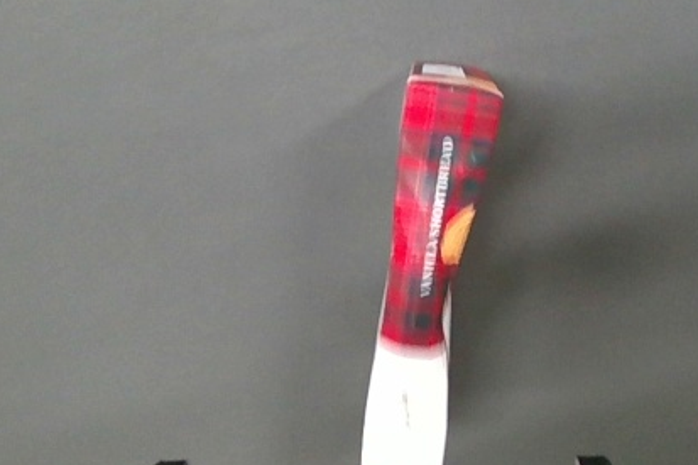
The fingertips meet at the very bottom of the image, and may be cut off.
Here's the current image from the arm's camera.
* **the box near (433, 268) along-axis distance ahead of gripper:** 14 centimeters
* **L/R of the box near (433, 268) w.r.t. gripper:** Right
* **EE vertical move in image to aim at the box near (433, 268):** Up
